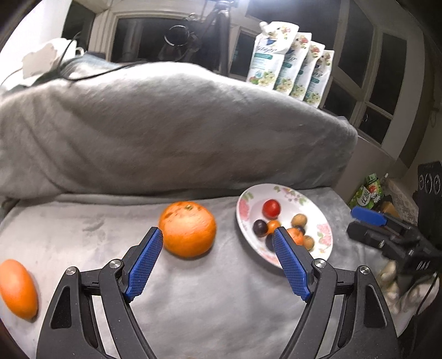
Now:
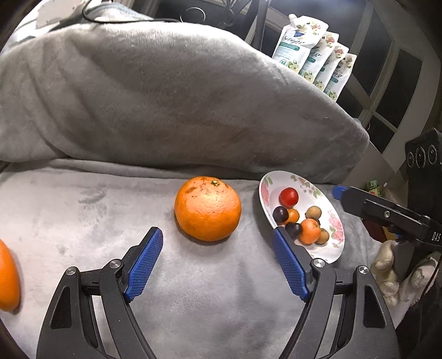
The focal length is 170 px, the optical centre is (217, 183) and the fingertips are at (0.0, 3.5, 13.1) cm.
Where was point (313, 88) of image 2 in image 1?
[282, 99]
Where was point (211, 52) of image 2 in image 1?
[169, 91]
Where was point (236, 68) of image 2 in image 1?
[195, 101]
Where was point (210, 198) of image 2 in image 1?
[183, 221]
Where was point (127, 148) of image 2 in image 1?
[118, 182]
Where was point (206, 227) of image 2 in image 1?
[181, 246]
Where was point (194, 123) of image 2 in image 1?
[168, 156]
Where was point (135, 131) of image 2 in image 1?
[120, 168]
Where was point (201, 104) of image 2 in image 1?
[169, 139]
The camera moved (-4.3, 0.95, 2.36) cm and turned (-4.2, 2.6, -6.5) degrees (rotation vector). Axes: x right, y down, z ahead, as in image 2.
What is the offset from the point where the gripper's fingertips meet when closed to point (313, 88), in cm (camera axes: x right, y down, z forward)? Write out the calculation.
Same point in image 1: (282, 99)
Lens distortion: too large to triangulate
Estimated depth ≈ 20.0 cm
Right of the camera ≈ 14.8 cm
Down from the camera ≈ -14.7 cm
Offset = (right, down, depth) - fingertips = (14.8, -14.7, 20.0) - (0.0, 3.5, 13.1) = (14.8, -18.2, 6.9) cm
Between the fingers? no
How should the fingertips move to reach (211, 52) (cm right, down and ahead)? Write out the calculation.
Same point in image 1: (169, 91)
Lens distortion: too large to triangulate
Estimated depth ≈ 13.3 cm
Right of the camera ≈ -0.6 cm
Down from the camera ≈ -13.1 cm
Offset = (right, down, depth) - fingertips = (-0.6, -13.1, 13.3) - (0.0, 3.5, 13.1) = (-0.6, -16.6, 0.2) cm
Between the fingers? no
